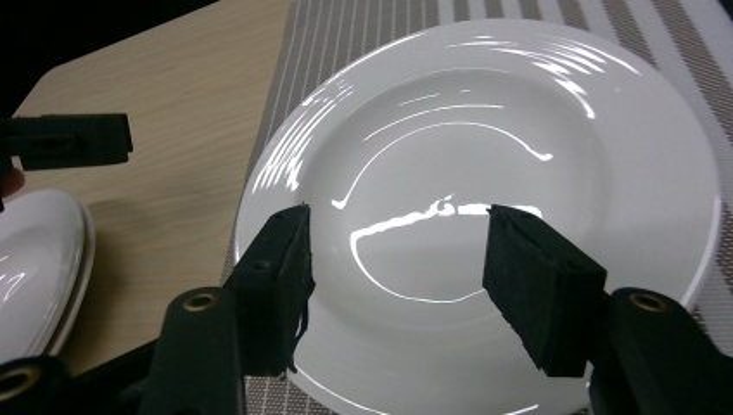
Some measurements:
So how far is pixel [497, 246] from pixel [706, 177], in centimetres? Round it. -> That's roughly 11 cm.
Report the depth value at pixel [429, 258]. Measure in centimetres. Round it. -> Looks like 19 cm.
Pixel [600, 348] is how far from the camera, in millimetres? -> Pixel [600, 348] sits about 68 mm away.
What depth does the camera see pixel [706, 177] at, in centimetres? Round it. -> Approximately 14 cm.
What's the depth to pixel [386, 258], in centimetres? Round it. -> 20 cm from the camera.
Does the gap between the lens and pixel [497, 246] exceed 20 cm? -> No
